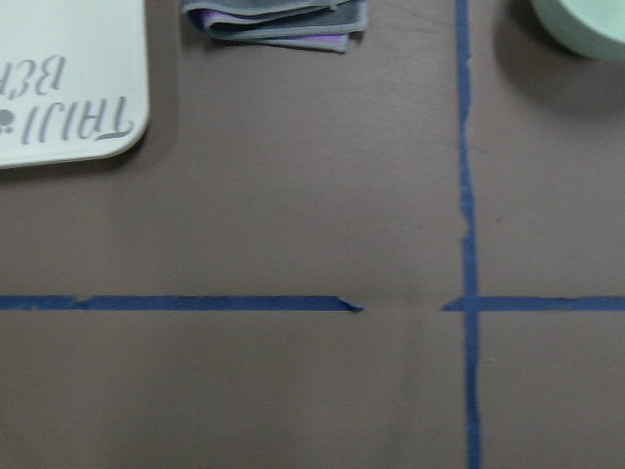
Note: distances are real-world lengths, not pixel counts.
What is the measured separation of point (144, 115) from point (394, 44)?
189 mm

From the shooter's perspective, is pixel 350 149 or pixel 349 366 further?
pixel 350 149

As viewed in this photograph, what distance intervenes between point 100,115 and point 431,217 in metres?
0.244

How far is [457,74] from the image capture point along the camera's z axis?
33.1 centimetres

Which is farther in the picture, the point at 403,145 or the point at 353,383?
the point at 403,145

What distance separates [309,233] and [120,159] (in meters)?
0.144

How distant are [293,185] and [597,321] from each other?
8.95 inches

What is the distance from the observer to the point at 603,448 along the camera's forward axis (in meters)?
0.294

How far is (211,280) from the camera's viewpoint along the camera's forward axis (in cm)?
30.8

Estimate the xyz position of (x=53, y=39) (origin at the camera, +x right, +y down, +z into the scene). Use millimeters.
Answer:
(-192, -143, 332)

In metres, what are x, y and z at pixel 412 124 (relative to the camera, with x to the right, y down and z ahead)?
(0.071, -0.078, 0.325)

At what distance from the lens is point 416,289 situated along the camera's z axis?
0.308 metres

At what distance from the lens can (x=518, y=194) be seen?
31.8 cm

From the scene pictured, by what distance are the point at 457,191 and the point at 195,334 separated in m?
0.206

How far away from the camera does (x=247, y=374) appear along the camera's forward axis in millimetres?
300

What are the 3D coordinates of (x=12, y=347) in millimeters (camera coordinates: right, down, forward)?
(-201, 76, 300)

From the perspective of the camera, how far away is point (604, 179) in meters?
0.320

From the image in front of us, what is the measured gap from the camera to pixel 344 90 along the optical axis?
12.94 inches

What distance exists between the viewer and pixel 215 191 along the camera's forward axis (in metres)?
0.317

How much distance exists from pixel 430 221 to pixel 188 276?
6.72 inches
